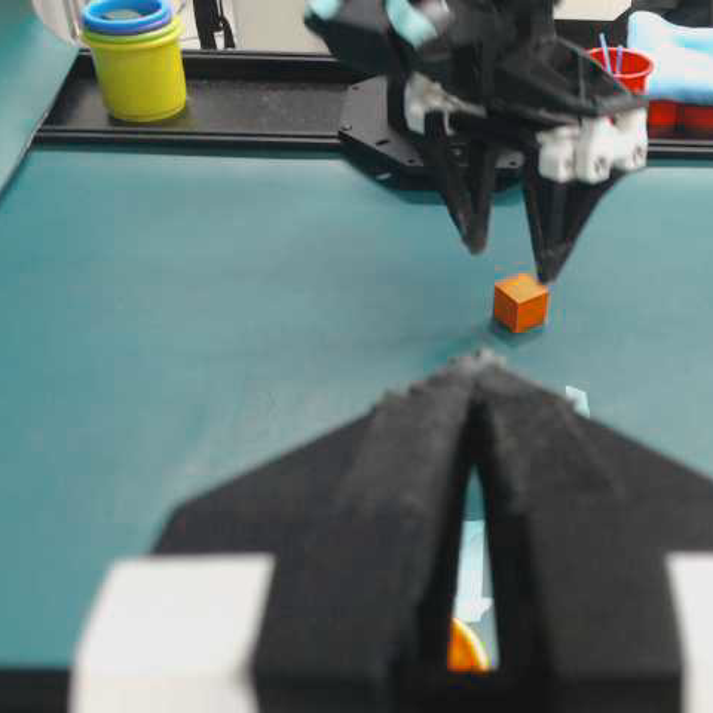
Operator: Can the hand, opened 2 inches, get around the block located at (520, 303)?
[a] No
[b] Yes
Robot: b
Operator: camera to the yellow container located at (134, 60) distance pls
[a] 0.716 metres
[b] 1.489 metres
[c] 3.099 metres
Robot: a
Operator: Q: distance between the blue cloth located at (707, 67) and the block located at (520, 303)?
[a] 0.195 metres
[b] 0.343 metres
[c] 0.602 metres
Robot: b
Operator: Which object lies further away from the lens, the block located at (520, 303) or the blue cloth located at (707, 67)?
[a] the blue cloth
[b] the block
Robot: a
